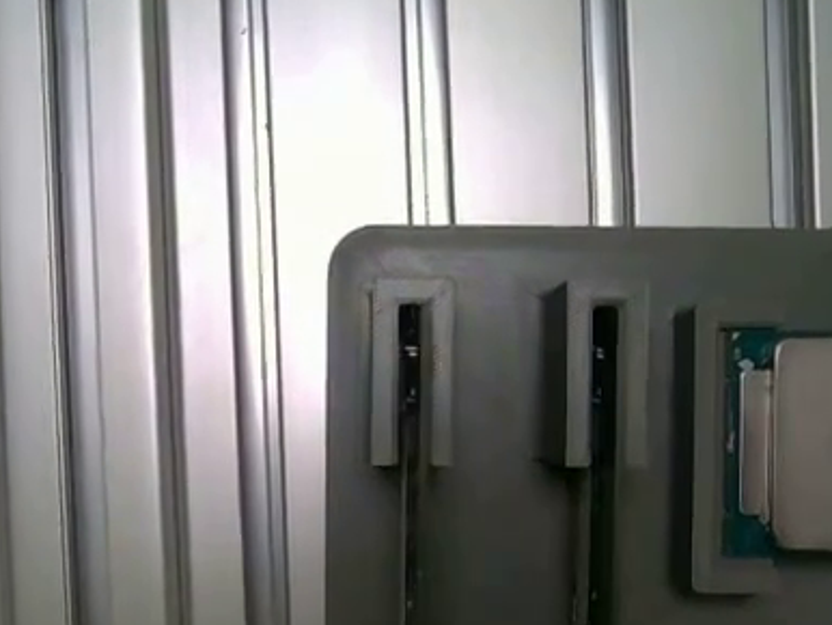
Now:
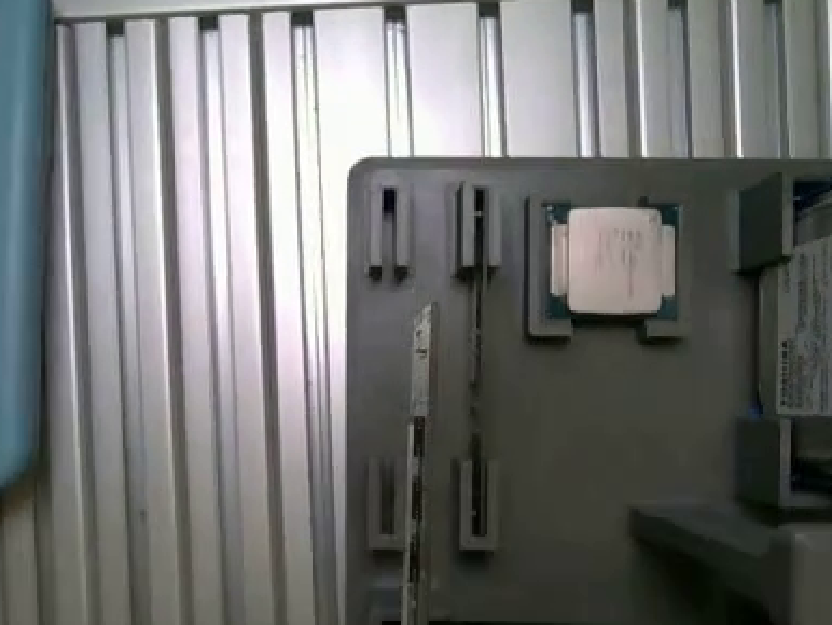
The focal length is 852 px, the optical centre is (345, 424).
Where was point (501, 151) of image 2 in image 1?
[625, 212]
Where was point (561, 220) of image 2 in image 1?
[760, 362]
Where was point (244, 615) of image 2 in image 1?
out of view
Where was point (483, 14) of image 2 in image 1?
out of view
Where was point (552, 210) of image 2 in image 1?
[740, 338]
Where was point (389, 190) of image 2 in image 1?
[411, 306]
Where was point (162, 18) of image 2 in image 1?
out of view
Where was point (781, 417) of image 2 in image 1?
out of view
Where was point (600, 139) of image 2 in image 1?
[816, 188]
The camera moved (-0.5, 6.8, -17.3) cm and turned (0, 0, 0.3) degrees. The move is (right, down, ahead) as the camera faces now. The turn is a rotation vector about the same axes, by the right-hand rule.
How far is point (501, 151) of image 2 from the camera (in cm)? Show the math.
Match in image 1: (625, 212)
Lens distortion: small
Corrected for the turn = (625, 212) rotated by (0, 0, -0.3) degrees = (624, 211)
Shift in x = 624 − 501 = 123 px
Pixels from centre = 624 − 345 = 279 px
Depth = (focal length × move right − pixels from centre × move ahead) / shift = (852 × (-0.5) − 279 × (-17.3)) / 123 = (-426 − (-4826.7)) / 123 = 4400.7 / 123 = 35.8 cm
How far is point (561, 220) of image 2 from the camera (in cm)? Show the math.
Match in image 1: (760, 362)
Lens distortion: small
Corrected for the turn = (760, 362) rotated by (0, 0, -0.3) degrees = (760, 360)
Shift in x = 760 − 561 = 199 px
Pixels from centre = 760 − 345 = 415 px
Depth = (focal length × move right − pixels from centre × move ahead) / shift = (852 × (-0.5) − 415 × (-17.3)) / 199 = (-426 − (-7179.5)) / 199 = 6753.5 / 199 = 33.9 cm
